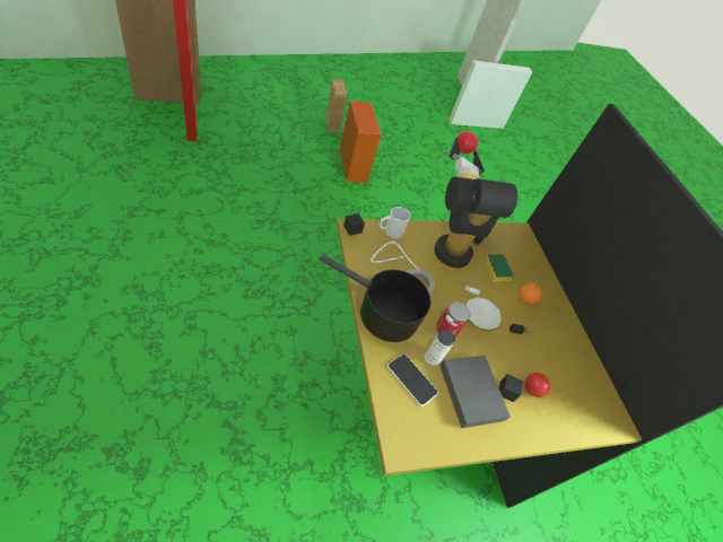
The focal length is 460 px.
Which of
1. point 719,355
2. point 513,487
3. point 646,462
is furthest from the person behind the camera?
point 646,462

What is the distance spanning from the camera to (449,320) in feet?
4.586

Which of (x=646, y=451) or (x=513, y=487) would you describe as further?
(x=646, y=451)

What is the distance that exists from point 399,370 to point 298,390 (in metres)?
1.008

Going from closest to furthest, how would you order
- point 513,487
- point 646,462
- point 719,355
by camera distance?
point 719,355 < point 513,487 < point 646,462

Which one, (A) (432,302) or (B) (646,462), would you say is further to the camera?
(B) (646,462)

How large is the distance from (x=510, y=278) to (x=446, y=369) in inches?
19.67

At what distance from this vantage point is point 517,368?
4.758 feet

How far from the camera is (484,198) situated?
1370mm

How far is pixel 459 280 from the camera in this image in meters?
1.632

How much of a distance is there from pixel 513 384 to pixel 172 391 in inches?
60.06

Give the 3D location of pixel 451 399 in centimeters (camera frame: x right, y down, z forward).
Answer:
(26.2, 37.5, 133.4)

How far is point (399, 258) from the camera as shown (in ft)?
5.350

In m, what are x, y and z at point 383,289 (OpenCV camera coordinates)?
(0.073, 0.062, 1.517)

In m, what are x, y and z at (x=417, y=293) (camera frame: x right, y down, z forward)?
(0.180, 0.071, 1.471)

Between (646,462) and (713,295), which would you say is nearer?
(713,295)

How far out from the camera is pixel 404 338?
4.631 ft

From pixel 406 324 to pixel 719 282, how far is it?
807 mm

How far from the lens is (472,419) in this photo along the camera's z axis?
1267 millimetres

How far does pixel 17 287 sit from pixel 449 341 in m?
2.164

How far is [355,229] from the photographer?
1.641m

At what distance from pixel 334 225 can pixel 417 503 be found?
167.6 cm

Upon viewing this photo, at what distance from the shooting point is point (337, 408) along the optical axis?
7.231ft
